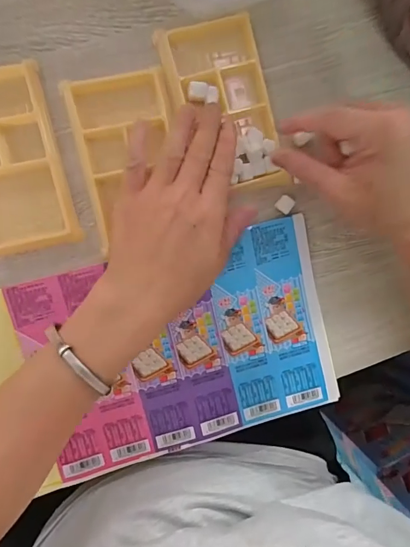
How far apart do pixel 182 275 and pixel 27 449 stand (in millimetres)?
144

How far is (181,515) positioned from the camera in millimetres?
301

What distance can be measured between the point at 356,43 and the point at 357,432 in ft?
2.305

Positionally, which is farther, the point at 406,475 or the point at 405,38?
the point at 406,475

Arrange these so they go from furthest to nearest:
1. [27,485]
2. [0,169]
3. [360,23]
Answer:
[360,23] > [0,169] > [27,485]

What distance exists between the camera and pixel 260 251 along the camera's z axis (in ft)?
1.079

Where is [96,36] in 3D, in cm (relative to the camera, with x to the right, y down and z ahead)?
(-8.4, -18.4, 30.1)

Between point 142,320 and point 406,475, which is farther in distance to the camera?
point 406,475

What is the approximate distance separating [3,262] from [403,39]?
36.3 cm

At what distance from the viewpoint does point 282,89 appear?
319mm

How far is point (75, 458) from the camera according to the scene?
0.326 meters

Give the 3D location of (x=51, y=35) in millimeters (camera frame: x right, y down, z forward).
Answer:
(-118, -183, 297)

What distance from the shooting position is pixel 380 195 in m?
0.259

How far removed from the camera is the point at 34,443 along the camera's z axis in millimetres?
239

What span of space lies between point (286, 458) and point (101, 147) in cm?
32.8

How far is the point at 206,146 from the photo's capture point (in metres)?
0.288

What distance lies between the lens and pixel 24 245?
0.304m

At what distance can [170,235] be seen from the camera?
0.256 meters

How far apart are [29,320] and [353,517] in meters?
0.283

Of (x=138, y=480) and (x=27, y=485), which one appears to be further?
(x=138, y=480)

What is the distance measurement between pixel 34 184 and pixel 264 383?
0.831ft

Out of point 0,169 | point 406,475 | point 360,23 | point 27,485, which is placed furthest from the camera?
point 406,475

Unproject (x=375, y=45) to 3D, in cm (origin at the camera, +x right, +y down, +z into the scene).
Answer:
(14.7, -19.6, 33.3)
